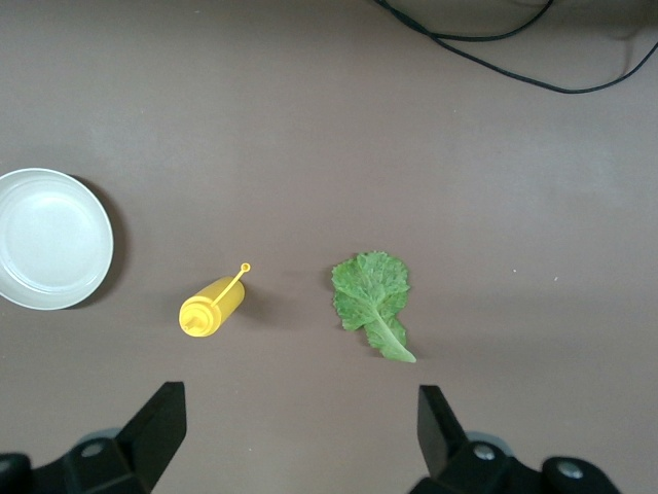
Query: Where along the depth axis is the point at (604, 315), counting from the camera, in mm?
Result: That's 601 mm.
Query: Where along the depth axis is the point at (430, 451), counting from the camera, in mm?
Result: That's 129 mm.
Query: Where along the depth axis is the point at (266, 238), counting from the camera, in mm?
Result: That's 580 mm.
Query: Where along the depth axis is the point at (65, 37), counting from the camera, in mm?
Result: That's 543 mm.
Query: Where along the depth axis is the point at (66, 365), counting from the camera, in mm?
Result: That's 597 mm.
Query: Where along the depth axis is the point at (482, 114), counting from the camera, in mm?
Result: That's 564 mm.
